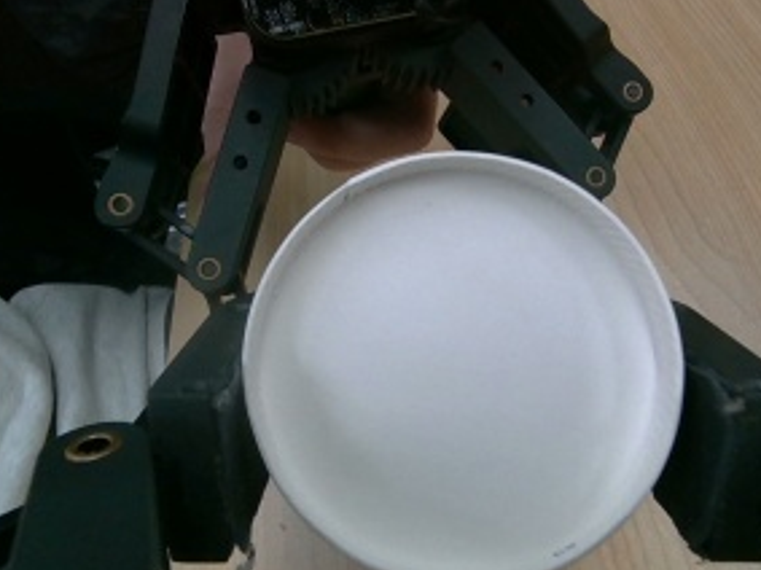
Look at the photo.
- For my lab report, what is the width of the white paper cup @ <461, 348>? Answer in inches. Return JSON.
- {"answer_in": 2.2}
